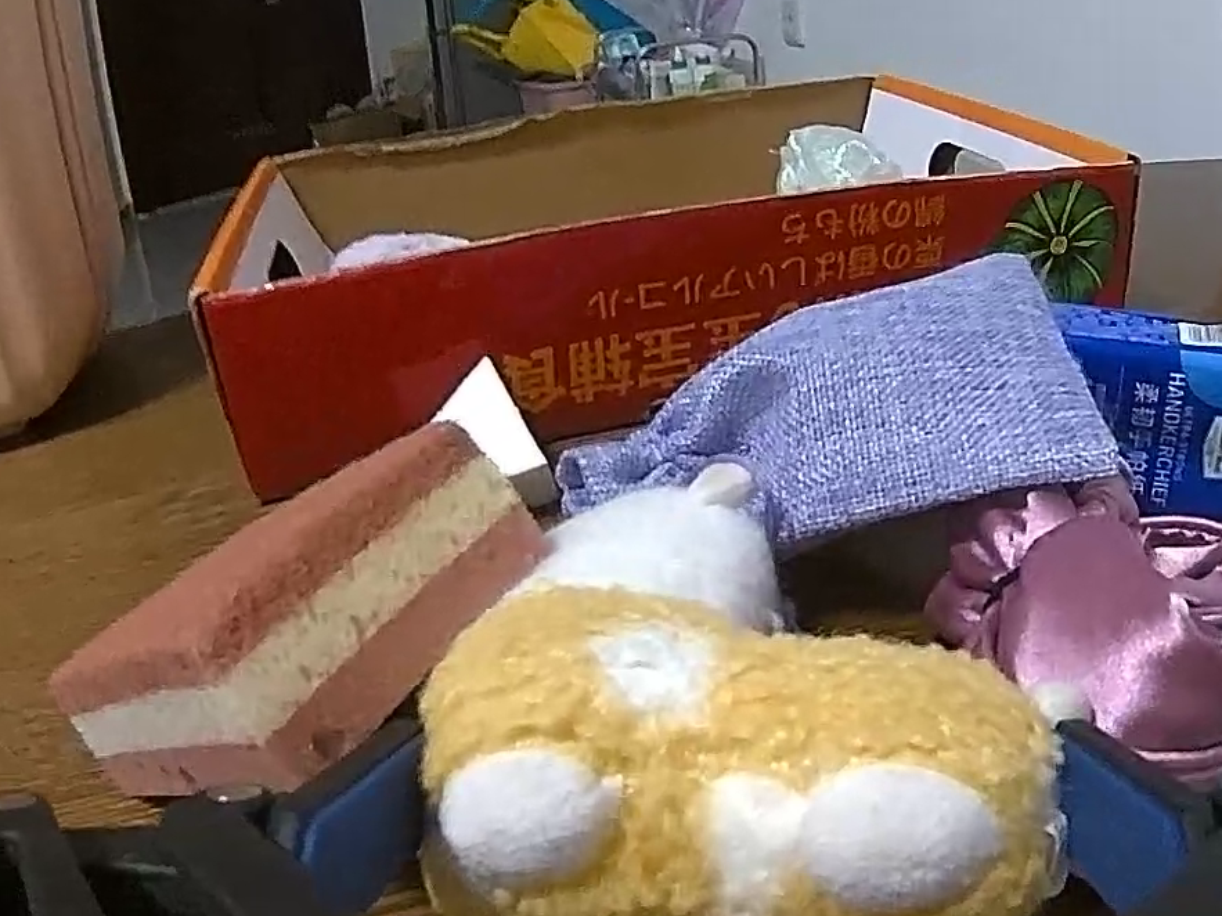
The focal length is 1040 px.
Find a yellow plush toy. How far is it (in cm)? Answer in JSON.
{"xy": [655, 782], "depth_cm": 12.1}
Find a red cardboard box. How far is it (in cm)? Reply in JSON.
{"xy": [640, 245], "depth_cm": 30.6}
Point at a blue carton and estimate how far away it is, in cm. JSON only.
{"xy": [1185, 396], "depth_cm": 25.1}
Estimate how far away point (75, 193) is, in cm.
36.1
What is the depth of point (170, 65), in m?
3.777
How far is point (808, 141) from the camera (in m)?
0.454
